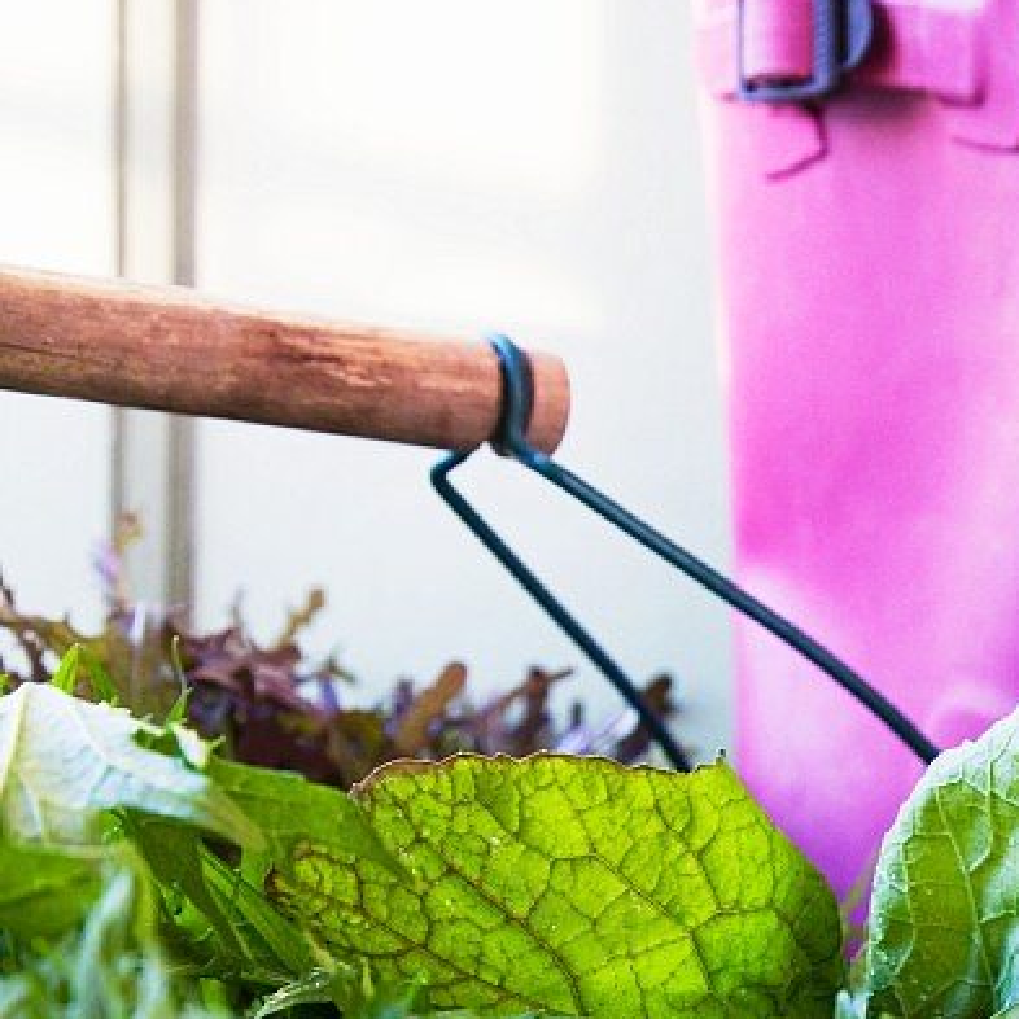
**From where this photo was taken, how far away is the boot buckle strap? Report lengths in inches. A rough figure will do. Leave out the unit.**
31

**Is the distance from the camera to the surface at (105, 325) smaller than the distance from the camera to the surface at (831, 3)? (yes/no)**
yes

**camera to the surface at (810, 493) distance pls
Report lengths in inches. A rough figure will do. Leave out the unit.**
33

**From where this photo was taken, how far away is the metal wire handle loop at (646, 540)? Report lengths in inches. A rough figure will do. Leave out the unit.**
28

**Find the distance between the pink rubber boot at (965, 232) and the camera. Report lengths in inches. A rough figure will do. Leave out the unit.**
31

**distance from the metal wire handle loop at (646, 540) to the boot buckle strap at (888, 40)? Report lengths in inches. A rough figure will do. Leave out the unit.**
6

